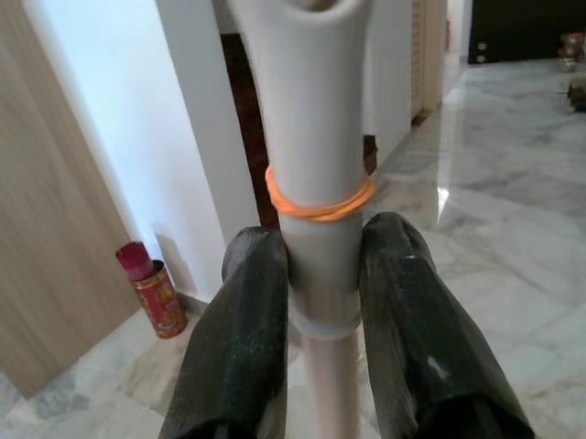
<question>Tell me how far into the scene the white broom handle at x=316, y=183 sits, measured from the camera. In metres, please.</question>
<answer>0.076 m</answer>
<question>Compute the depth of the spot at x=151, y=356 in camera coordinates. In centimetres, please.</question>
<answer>112.9 cm</answer>
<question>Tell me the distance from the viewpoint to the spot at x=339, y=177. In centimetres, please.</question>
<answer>7.7 cm</answer>
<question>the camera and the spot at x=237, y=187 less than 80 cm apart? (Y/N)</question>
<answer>N</answer>
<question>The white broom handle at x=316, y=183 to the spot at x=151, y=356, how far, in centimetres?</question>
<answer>121.7 cm</answer>
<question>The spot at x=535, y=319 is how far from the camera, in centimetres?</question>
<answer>100.0 cm</answer>
